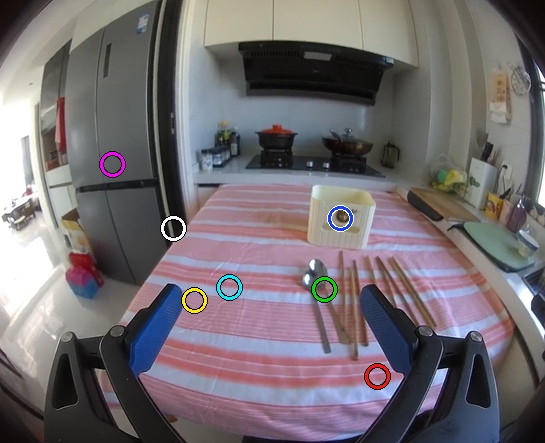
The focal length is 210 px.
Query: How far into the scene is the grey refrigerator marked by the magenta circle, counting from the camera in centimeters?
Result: 88.9 cm
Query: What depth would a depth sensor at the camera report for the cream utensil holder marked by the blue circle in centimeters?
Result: 47.8 cm
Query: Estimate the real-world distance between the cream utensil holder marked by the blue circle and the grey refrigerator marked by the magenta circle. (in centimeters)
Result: 116.3 cm
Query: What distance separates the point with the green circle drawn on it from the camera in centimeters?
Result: 39.0 cm
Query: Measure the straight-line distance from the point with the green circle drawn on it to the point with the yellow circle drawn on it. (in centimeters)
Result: 24.8 cm
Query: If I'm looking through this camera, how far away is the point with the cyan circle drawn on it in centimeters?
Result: 39.2 cm
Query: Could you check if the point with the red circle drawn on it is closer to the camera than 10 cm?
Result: No
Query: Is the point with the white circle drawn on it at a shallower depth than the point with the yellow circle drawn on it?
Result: No
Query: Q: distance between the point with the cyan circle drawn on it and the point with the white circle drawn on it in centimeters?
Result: 77.6 cm
